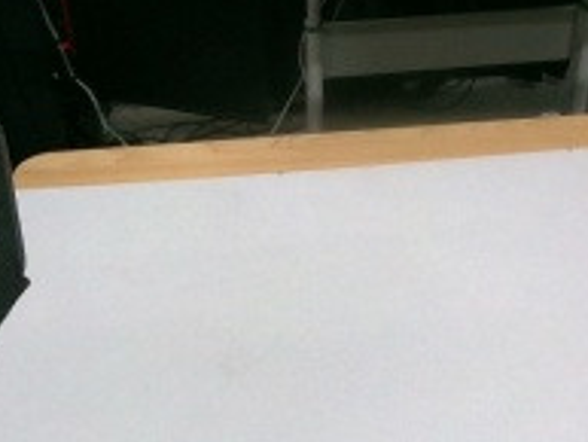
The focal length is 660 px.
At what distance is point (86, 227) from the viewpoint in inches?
15.87

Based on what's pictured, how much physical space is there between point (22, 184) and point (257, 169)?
17.9 cm

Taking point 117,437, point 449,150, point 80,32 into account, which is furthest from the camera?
point 80,32

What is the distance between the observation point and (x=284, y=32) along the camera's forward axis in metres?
2.098

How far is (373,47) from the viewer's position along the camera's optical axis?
1.919 meters

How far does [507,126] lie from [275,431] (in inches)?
14.71

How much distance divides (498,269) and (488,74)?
7.791ft

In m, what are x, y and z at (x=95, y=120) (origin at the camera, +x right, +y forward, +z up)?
(-0.612, 2.016, 0.312)

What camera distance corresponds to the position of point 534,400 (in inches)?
10.90

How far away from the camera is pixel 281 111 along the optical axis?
2.032m

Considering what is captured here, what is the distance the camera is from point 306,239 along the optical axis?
0.385m

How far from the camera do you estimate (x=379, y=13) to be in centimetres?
225.5

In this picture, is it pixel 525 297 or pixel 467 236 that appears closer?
pixel 525 297

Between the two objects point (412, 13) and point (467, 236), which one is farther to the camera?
point (412, 13)

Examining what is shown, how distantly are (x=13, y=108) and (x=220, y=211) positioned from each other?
128.7cm

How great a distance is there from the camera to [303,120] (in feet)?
7.093

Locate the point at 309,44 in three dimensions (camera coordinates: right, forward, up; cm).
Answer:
(4.2, 181.6, 49.3)

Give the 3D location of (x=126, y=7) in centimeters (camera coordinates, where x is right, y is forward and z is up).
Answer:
(-52.4, 201.8, 66.7)

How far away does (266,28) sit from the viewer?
81.04 inches

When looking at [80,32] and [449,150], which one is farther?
[80,32]

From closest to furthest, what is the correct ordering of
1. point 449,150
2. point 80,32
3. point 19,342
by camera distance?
point 19,342, point 449,150, point 80,32

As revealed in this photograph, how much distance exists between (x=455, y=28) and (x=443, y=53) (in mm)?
79

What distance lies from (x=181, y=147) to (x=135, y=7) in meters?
1.650
